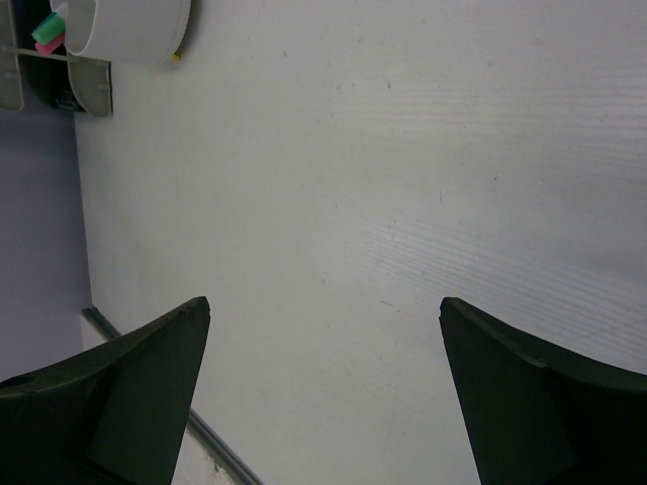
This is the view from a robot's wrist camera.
Looking at this photo, what's the depth of point (576, 191), in centimeters? No need to be exact. Answer in JSON.
Answer: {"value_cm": 19}
Point (546, 248) or point (334, 152): which one is farther away from the camera? Answer in JSON.
Answer: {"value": "point (334, 152)"}
Camera-to-point (58, 241) range, in centimeters? No need to be exact. Answer in JSON.
Answer: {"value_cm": 76}
i need the depth for point (324, 142)
Report lengths in centimeters. No need to be exact. Answer in JSON.
Answer: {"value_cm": 30}
How far is point (439, 150) from me, looking through this camera, in centimeters? No need to be exact. Answer in JSON.
Answer: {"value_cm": 24}
